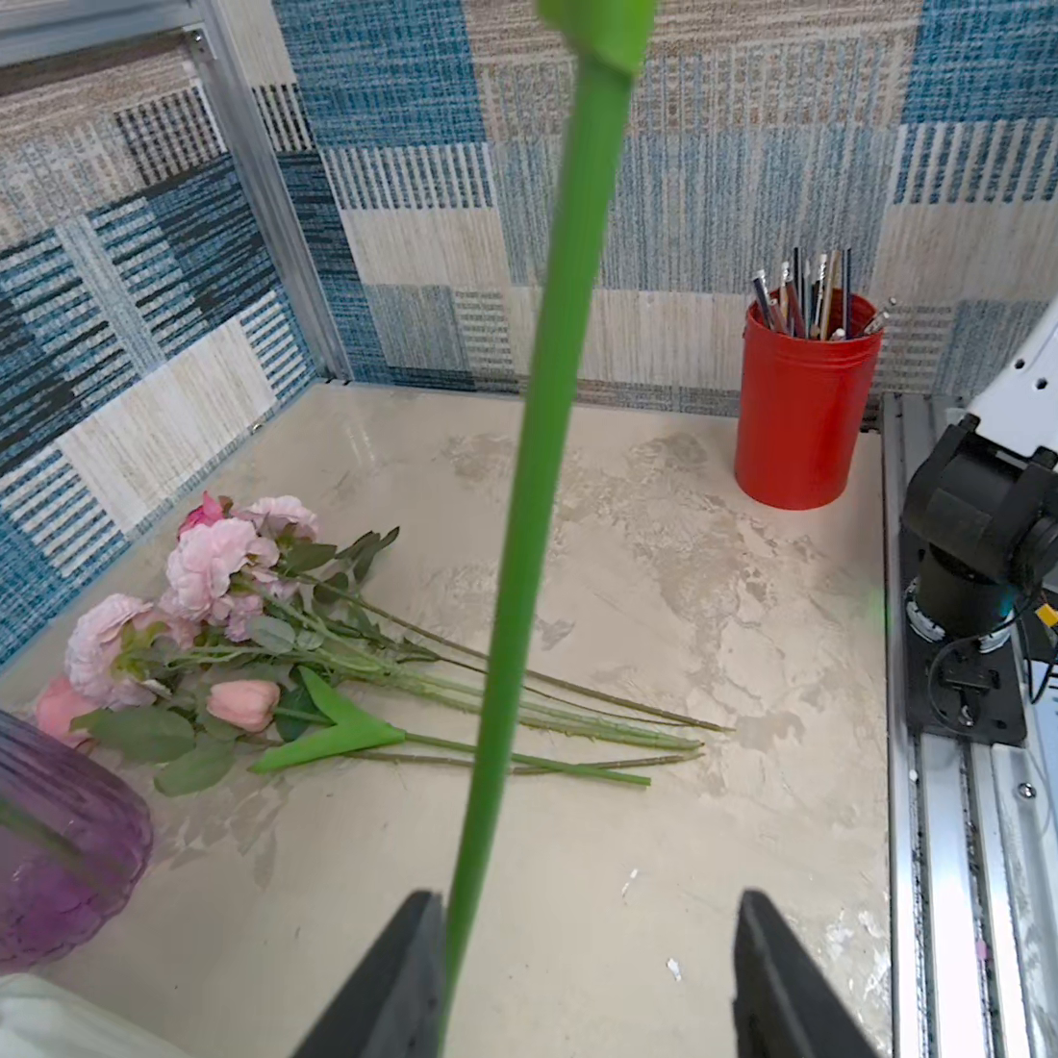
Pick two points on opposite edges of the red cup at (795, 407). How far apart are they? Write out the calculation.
Actual size ≈ 14.9 cm
Opposite edges: (773, 506), (811, 340)
Size in pixels = √((811 − 773)² + (506 − 340)²) = 170 px
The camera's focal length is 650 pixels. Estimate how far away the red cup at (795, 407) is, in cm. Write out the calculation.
Depth = focal length × actual size / size in pixels = 650 × 14.9 / 170 = 57.0 cm
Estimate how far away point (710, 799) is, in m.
0.417
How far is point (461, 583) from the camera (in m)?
0.581
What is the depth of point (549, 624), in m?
0.534
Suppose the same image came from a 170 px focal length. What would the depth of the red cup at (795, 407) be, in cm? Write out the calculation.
Depth = focal length × actual size / size in pixels = 170 × 14.9 / 170 = 14.9 cm
